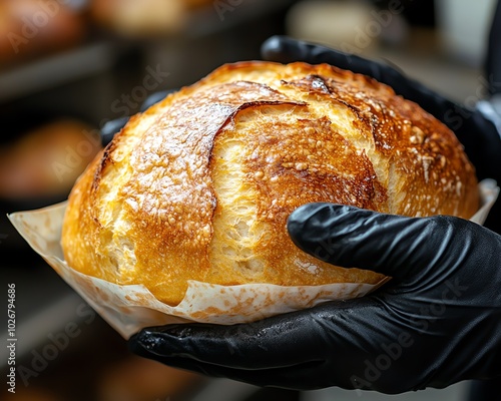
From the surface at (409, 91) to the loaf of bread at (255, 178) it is 5.4 inches.
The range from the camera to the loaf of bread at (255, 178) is 15.7 inches.
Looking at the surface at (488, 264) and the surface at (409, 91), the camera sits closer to the surface at (488, 264).
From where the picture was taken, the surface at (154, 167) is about 16.1 inches away.
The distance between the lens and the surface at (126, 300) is 16.1 inches.
